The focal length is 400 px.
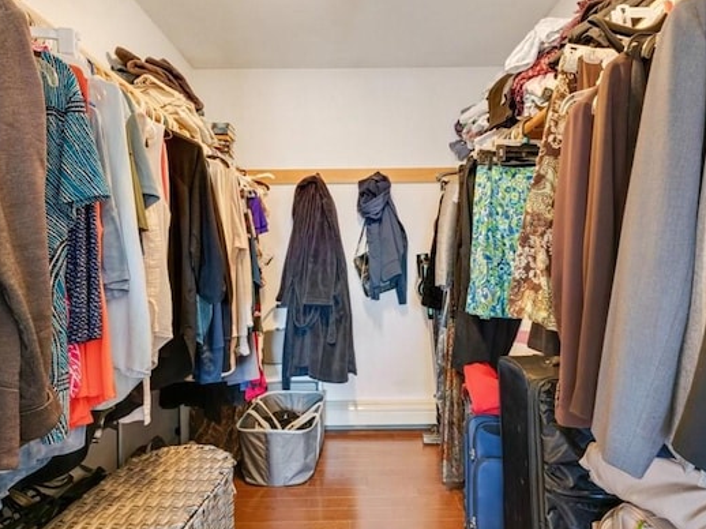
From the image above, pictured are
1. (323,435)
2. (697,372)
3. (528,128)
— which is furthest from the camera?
(323,435)

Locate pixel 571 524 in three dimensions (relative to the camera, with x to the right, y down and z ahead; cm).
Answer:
(58, 69, 105)

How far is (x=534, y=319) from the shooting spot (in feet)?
3.36

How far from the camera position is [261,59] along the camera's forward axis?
245 cm

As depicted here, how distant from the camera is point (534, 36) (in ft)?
4.80

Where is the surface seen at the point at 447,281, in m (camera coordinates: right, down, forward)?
(0.49, 0.09, 2.06)

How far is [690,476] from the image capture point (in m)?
0.73

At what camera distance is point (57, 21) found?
1444mm

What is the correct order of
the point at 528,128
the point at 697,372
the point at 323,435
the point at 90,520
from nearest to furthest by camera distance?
the point at 697,372, the point at 90,520, the point at 528,128, the point at 323,435

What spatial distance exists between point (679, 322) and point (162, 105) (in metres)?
1.67

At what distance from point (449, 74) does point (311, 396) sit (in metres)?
2.22

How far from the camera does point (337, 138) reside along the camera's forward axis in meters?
2.61

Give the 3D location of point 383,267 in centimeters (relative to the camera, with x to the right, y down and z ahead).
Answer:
(19, 2, 248)

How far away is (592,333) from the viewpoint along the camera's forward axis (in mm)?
686

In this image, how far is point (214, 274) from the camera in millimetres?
1281

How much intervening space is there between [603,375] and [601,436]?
0.29ft

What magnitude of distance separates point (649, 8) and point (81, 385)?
1450mm

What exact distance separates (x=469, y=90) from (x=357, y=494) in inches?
96.3

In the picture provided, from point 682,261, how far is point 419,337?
2.21 meters

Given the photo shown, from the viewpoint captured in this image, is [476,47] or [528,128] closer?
[528,128]

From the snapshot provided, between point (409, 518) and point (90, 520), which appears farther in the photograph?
point (409, 518)

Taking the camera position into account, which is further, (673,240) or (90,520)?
(90,520)

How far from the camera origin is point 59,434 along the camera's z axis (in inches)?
26.4
